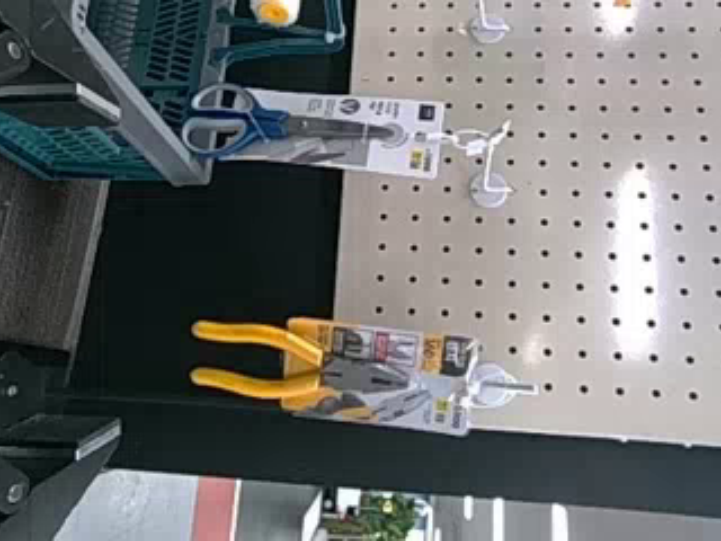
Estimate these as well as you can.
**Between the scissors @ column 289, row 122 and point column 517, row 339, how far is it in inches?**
10 in

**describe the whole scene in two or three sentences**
The view is rotated sideways and shows a light pegboard with packaged tools hanging on white hooks, including blue and grey handled scissors and yellow-handled pliers. A teal plastic basket is at the upper left, and dark gripper parts show along the left edge. A black area lies beside and below the board, with some greenery visible at the bottom.

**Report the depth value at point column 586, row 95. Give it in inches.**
19 in

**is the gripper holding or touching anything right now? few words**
Nothing that I can see

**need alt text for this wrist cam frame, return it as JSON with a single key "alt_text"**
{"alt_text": "Sideways view of a pegboard with carded scissors and yellow-handled pliers hanging from hooks, next to a teal basket"}

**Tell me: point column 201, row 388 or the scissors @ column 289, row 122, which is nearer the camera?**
the scissors @ column 289, row 122

